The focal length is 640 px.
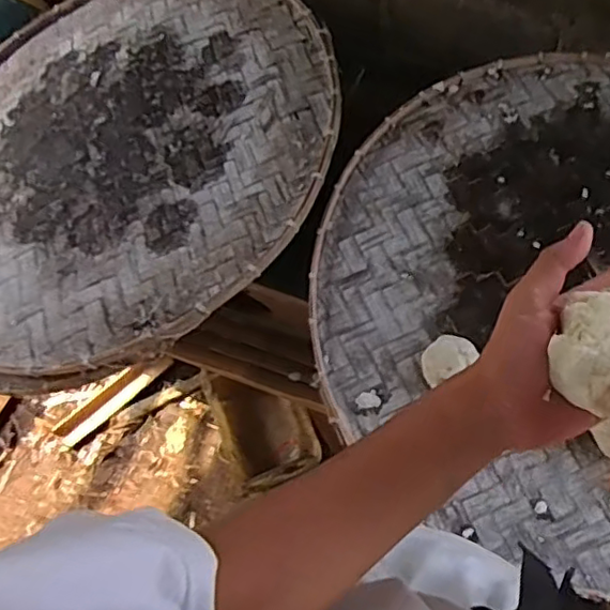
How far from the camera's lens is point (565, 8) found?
0.962m

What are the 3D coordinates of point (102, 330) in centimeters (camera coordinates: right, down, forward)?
(-24.6, 3.2, 88.5)

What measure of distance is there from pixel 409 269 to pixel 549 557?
38.9cm

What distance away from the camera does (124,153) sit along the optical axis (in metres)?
0.983

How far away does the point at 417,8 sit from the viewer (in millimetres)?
1077

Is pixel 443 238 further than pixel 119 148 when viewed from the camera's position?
No

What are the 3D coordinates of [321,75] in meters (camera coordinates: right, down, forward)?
(0.034, -0.340, 0.959)

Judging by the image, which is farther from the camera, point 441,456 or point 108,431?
point 108,431

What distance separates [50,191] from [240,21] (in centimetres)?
38.4

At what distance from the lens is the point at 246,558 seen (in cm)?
38.3

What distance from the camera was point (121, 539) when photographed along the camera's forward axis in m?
0.348

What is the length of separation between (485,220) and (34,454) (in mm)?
1199

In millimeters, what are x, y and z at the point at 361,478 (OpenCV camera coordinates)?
(37, 105, 388)

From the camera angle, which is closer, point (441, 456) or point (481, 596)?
point (441, 456)

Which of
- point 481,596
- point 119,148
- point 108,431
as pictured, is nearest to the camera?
point 481,596

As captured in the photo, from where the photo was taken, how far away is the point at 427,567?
517mm

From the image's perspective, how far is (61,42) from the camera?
1.153 m

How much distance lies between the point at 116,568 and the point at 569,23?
101.4 centimetres

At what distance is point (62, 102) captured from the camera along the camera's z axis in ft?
3.530

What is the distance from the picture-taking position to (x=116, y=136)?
3.286 feet

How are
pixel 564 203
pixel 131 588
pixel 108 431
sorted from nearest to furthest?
1. pixel 131 588
2. pixel 564 203
3. pixel 108 431

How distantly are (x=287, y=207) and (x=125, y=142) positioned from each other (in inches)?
11.10

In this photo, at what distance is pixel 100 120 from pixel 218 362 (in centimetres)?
41.8
